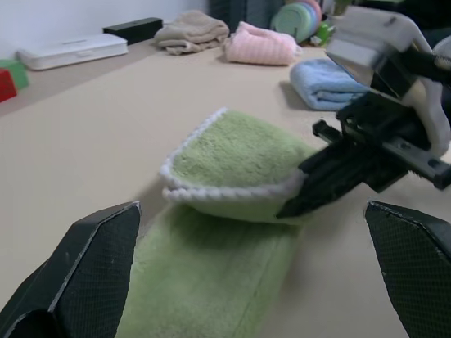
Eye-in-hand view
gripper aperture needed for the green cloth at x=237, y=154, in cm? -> 10.0 centimeters
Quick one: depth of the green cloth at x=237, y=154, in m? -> 0.253 meters
